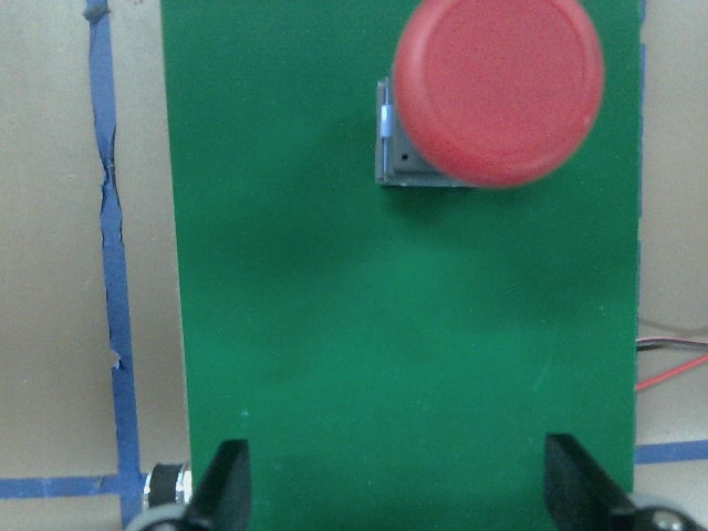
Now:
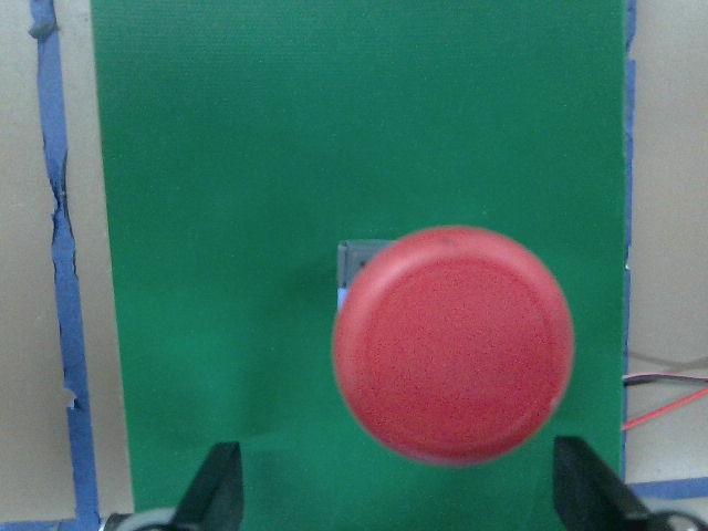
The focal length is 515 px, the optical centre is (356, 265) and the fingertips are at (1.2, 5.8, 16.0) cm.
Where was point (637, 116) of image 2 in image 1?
[647, 97]
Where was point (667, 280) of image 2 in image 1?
[676, 251]
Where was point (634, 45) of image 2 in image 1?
[644, 30]
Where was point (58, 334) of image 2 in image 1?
[104, 298]
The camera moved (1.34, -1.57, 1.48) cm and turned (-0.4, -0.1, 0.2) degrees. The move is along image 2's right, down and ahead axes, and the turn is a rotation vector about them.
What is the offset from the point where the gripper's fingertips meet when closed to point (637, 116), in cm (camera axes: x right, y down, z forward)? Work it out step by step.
Same point in image 1: (647, 97)
Lens distortion: small
With the camera's turn undone = (647, 97) rotated by (0.4, 0.1, -0.2) degrees = (648, 92)
Shift in y = 92 - 116 = -24 px
Pixels from centre = 92 - 265 = -173 px
Depth = (focal length * move down - pixels from centre * move ahead) / shift = (515 * (-1.57) - (-173) * 1.48) / (-24) = (-808.55 - (-256.04)) / (-24) = -552.51 / (-24) = 23.0 cm
Right of the camera = (x - centre x) * depth / focal length = (637 - 356) * 23.0 / 515 = 12.5 cm
Down from the camera = (y - centre y) * depth / focal length = (116 - 265) * 23.0 / 515 = -6.7 cm
Offset = (right, down, depth) - fingertips = (12.5, -6.7, 23.0) - (1.2, 5.8, 16.0) = (11.3, -12.5, 7.0) cm
Is that point where the fingertips would close? no
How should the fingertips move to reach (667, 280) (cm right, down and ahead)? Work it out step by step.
Same point in image 1: (676, 251)
Lens distortion: small
With the camera's turn undone = (676, 251) rotated by (0.4, 0.1, -0.2) degrees = (677, 246)
Shift in y = 246 - 280 = -34 px
Pixels from centre = 246 - 265 = -19 px
Depth = (focal length * move down - pixels from centre * move ahead) / shift = (515 * (-1.57) - (-19) * 1.48) / (-34) = (-808.55 - (-28.12)) / (-34) = -780.43 / (-34) = 23.0 cm
Right of the camera = (x - centre x) * depth / focal length = (667 - 356) * 23.0 / 515 = 13.9 cm
Down from the camera = (y - centre y) * depth / focal length = (280 - 265) * 23.0 / 515 = 0.7 cm
Offset = (right, down, depth) - fingertips = (13.9, 0.7, 23.0) - (1.2, 5.8, 16.0) = (12.7, -5.1, 7.0) cm
Is that point where the fingertips would close? no
